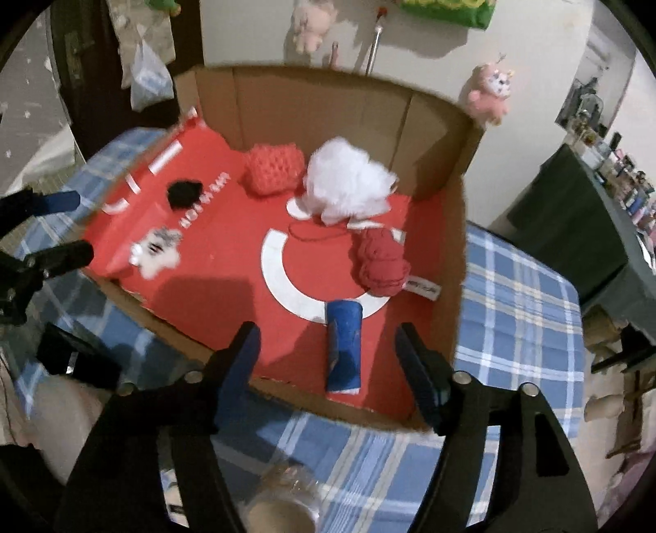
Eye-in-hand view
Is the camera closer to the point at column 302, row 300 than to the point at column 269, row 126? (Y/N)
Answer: Y
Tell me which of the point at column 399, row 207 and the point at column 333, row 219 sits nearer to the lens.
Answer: the point at column 333, row 219
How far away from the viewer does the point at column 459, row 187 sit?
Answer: around 21.6 cm
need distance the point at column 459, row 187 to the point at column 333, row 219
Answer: around 13.3 cm
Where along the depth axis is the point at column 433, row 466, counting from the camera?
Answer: around 14.4 cm
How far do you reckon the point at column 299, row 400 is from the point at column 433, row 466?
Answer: around 13.4 cm
